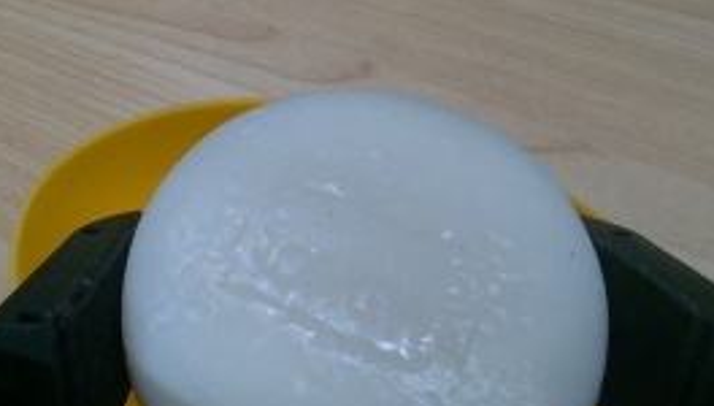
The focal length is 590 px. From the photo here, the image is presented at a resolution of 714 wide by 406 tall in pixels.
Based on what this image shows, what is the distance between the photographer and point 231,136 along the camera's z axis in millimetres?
81

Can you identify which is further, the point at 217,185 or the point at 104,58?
the point at 104,58

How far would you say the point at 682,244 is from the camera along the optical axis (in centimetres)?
16.1

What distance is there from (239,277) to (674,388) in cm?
5.5

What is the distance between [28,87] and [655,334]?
0.599 ft

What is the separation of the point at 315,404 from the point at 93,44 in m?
0.162

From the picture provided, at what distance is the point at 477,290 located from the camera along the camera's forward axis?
72mm

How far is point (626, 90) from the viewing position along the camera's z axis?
7.05 inches

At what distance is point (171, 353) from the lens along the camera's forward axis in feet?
0.225

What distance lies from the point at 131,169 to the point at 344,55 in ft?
0.299

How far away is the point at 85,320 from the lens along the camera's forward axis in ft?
0.221

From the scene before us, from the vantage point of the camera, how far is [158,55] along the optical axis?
183 mm

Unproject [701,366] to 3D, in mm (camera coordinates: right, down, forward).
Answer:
(40, 19, 71)

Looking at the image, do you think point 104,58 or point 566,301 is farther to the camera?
point 104,58

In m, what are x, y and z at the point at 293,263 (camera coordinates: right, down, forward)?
(-0.008, 0.007, 0.071)

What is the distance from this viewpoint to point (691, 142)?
0.173 m

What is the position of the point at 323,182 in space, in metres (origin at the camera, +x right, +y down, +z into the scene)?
(-0.005, -0.003, 0.076)

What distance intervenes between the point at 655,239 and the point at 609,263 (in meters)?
0.087

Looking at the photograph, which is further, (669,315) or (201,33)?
(201,33)

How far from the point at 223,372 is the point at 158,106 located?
128 mm

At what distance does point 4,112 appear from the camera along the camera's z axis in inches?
6.89
